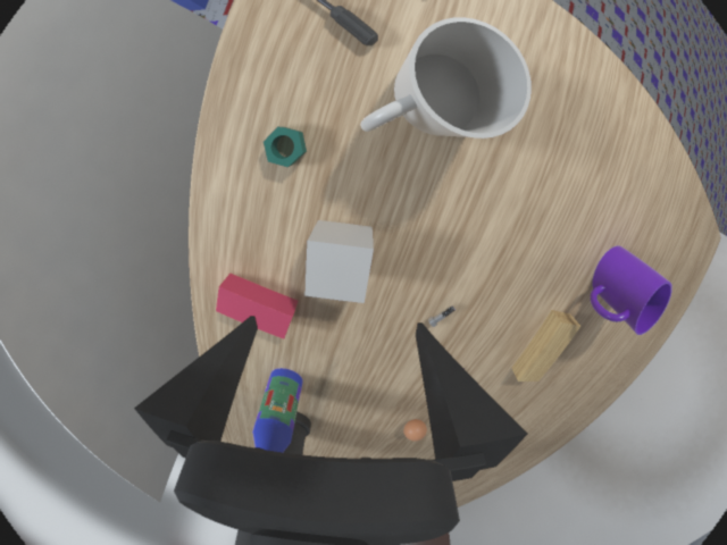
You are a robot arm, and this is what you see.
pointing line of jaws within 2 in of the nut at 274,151 No.
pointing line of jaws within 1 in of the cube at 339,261 Yes.
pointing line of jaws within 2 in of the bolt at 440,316 No.
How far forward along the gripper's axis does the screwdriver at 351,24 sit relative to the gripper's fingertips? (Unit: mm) ~97 mm.
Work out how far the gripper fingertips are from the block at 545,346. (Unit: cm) ~30.5 cm.
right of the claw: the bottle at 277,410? No.
